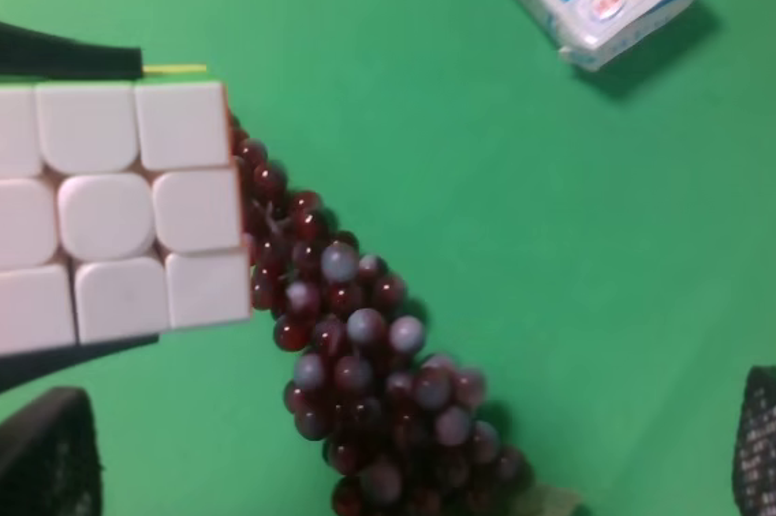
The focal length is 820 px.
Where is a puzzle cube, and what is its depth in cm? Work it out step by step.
Position in the image: (96, 210)
Edges: (79, 83), (113, 339)
Size in the image = √((113 - 79)² + (339 - 83)²) = 258 px
True size ≈ 5.6 cm
Distance = focal length × true size / size in the image = 820 × 5.6 / 258 = 17.8 cm
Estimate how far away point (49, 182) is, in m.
0.17
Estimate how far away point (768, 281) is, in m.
0.39
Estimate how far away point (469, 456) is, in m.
0.38
